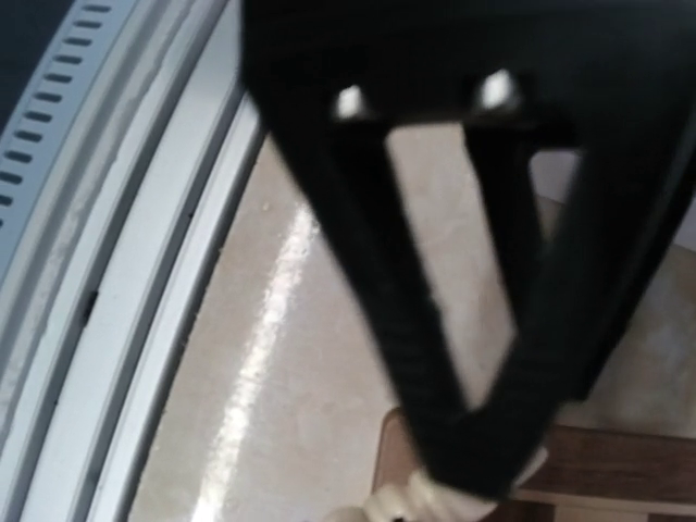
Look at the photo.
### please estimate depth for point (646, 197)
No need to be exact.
roughly 0.05 m

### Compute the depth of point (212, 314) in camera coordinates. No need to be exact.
roughly 0.21 m

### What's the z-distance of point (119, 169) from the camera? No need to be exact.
roughly 0.23 m

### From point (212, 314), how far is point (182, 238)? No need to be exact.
roughly 0.04 m

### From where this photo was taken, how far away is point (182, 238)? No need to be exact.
roughly 0.22 m

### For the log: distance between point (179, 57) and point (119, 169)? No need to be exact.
roughly 0.06 m

